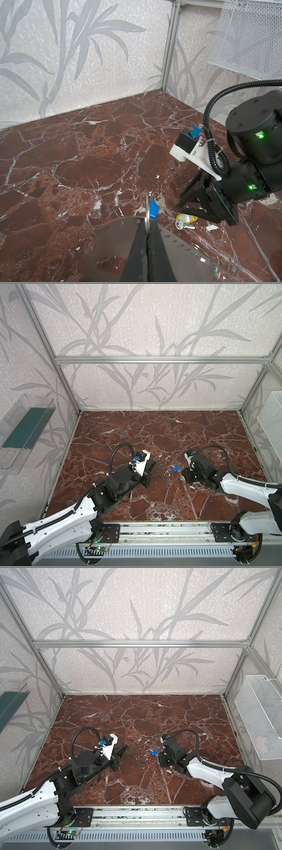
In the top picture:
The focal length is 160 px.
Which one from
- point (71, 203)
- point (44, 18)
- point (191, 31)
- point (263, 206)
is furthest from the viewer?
point (191, 31)

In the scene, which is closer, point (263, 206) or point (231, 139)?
point (231, 139)

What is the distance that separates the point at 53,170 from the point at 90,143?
12.3 centimetres

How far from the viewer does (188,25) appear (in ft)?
2.267

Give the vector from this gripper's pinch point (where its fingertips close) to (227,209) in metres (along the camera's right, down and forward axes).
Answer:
(0.122, 0.043, 0.131)

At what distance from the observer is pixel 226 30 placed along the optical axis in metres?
0.563

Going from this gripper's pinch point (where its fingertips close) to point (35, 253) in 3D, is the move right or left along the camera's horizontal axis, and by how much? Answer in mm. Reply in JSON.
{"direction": "left", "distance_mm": 177}

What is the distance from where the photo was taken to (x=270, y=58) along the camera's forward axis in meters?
0.502

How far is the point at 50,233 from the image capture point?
0.294 m

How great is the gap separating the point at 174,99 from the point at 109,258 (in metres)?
0.656

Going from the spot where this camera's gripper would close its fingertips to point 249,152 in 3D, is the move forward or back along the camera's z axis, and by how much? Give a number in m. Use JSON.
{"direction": "forward", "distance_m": 0.098}

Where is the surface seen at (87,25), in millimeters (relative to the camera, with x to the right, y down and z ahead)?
(-175, -357, 531)

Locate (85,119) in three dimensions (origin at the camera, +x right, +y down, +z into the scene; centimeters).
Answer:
(-19.4, -7.2, 56.5)

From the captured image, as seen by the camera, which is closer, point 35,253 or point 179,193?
point 35,253

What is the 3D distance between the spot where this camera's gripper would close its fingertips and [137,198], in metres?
0.274

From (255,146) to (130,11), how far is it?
64.3 cm

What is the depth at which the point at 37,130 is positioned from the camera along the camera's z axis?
1.626 feet

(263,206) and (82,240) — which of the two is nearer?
(82,240)

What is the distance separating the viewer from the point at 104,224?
0.313 meters

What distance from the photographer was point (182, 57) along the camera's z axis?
765 millimetres

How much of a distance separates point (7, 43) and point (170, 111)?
552 millimetres

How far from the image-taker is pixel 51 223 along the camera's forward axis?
12.06 inches

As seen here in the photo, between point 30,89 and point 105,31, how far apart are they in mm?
316

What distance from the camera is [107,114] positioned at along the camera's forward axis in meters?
0.602

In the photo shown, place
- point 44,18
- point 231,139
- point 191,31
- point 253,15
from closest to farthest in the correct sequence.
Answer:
point 231,139
point 44,18
point 253,15
point 191,31

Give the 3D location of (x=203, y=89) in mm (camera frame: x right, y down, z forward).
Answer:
(299, -229, 737)

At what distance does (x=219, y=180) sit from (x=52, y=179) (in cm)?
35.2
